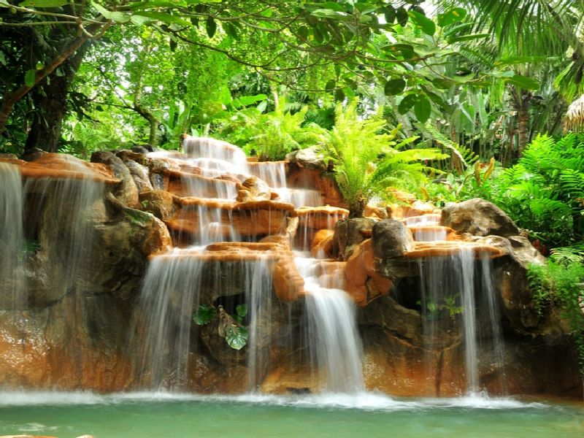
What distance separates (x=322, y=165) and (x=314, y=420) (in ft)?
23.1

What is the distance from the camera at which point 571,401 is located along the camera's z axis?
6.82 metres

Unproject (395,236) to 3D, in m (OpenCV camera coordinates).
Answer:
(1.35, 0.22, 7.05)

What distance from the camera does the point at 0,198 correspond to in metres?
6.76

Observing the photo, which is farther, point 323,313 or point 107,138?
point 107,138

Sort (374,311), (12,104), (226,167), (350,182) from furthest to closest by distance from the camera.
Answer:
(226,167) → (350,182) → (374,311) → (12,104)

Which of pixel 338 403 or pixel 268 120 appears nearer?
pixel 338 403

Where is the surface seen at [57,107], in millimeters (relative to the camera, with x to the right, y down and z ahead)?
(-3865, -1833, 8898)

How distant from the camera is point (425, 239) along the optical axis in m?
8.62

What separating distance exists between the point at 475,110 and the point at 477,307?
1154 cm

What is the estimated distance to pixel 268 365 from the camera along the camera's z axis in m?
7.12

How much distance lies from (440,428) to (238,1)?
13.8ft

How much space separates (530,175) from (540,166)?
0.50 metres

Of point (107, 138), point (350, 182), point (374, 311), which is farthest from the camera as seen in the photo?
point (107, 138)

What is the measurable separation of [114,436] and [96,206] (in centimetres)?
355

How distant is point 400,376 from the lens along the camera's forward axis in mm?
7254

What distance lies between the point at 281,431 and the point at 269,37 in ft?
11.5

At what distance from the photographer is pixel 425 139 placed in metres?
18.7

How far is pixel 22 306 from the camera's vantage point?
686 cm

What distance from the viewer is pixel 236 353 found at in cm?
698

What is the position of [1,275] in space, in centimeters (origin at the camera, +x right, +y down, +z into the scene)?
(-368, 72, 684)

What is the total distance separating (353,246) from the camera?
820 cm

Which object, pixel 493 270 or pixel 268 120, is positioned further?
pixel 268 120
